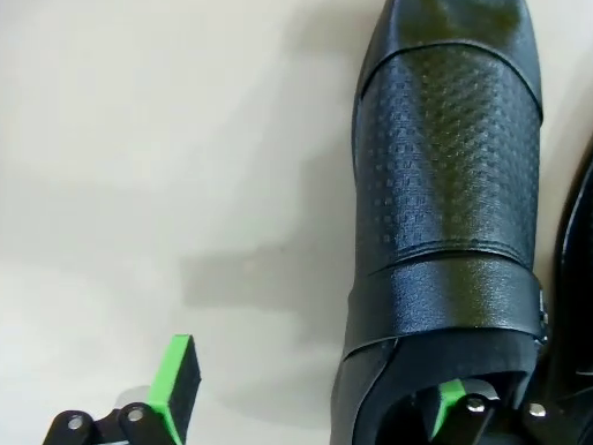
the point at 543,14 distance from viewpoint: 171 mm
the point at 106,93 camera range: 176 mm
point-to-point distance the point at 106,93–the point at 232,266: 103 mm
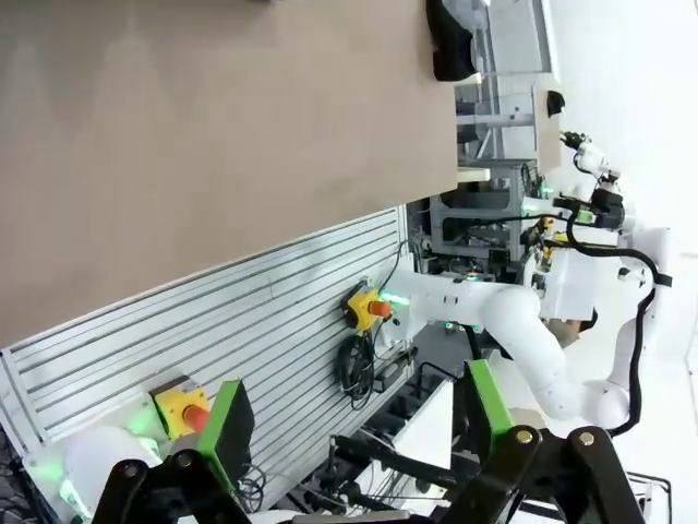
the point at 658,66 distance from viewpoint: 2527 mm
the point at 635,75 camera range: 2702 mm
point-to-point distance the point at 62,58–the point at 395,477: 1201 mm
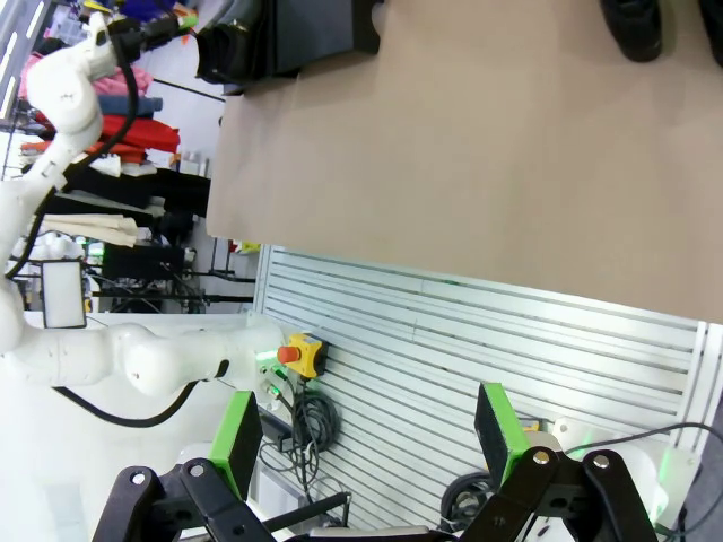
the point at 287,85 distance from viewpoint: 819 mm
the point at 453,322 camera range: 694 mm
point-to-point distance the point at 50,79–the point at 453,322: 843 mm
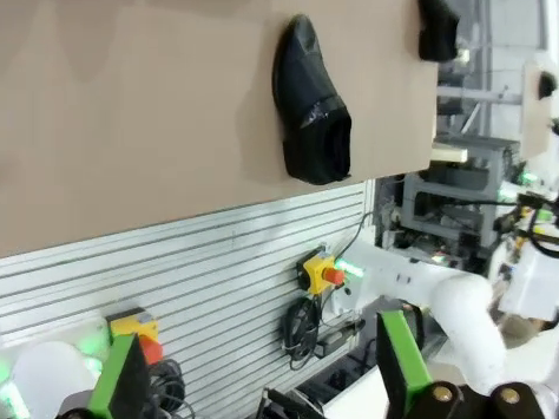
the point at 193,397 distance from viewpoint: 867 mm
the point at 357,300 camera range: 1124 mm
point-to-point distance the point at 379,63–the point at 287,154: 346 mm
